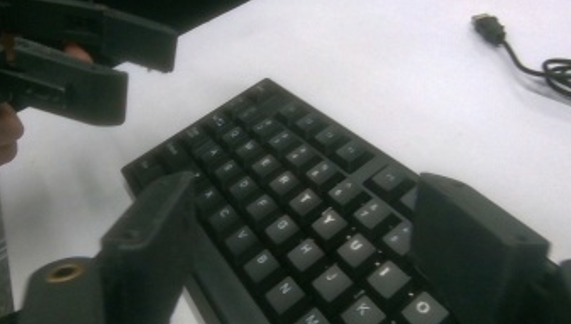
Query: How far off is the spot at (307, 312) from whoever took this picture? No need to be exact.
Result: about 16 cm
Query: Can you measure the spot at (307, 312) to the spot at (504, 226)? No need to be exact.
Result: about 10 cm
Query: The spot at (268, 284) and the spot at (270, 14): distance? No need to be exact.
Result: about 32 cm
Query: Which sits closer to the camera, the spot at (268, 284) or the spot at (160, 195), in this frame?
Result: the spot at (160, 195)
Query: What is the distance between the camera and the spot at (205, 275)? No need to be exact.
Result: about 18 cm
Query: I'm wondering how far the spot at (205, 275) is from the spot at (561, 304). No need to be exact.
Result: about 15 cm
